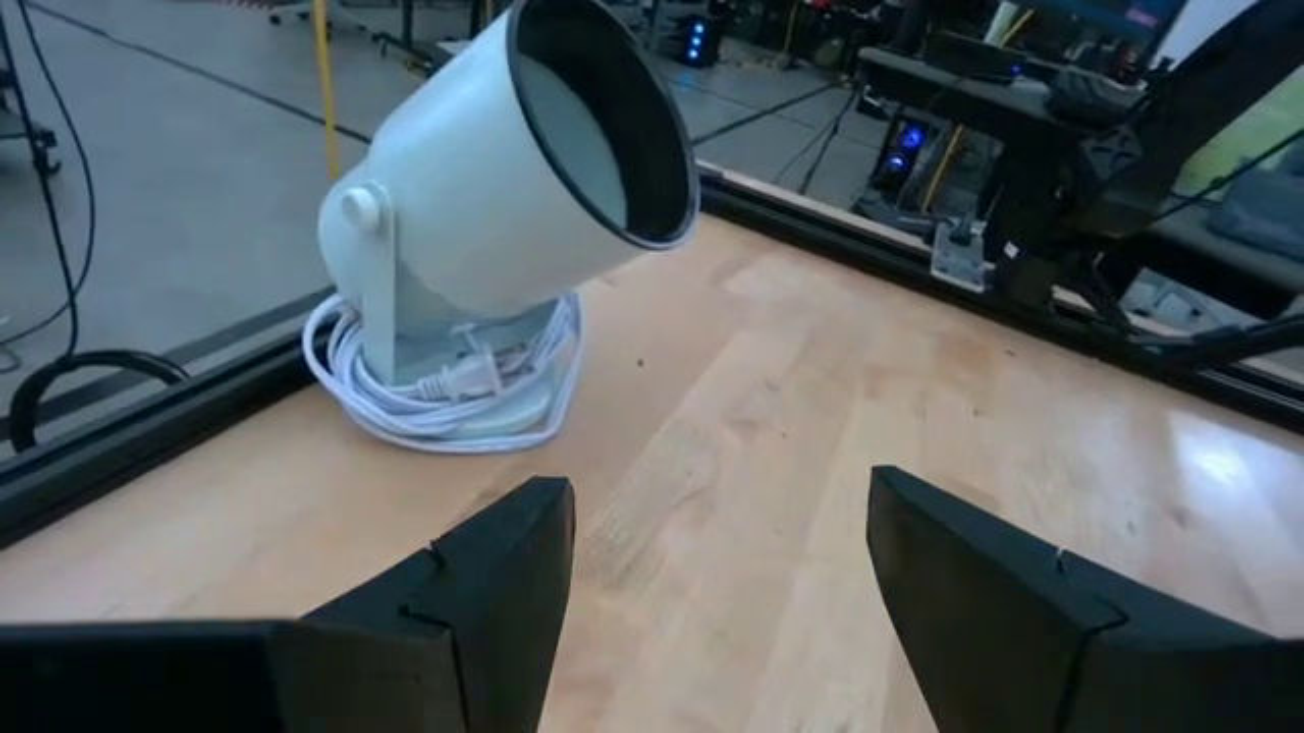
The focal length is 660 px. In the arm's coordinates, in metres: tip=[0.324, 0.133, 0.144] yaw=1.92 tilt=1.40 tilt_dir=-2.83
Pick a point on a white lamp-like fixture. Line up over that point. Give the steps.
White lamp-like fixture: at (522, 182)
Going straight down, the gripper lands: below the image
Error right in the image ≈ -0.058 m
Error up in the image ≈ 0.144 m
Image right, in the arm's axes = (cos(yaw), sin(yaw)) = (cos(1.92), sin(1.92)) = (-0.342, 0.940)
Image up, in the arm's axes = (-sin(yaw), cos(yaw)) = (-0.940, -0.342)
Move = error right * image right + error up * image up = -0.058 * (-0.342, 0.940) + 0.144 * (-0.940, -0.342) = (-0.116, -0.104) m
New position = tip + move = (0.324, 0.133) + (-0.116, -0.104) = (0.208, 0.029) m
Length of the move = sqrt((-0.116)^2 + (-0.104)^2) = 0.156 m
Lined up to begin with (within 0.02 m)? 0.156 >= 0.02, so no
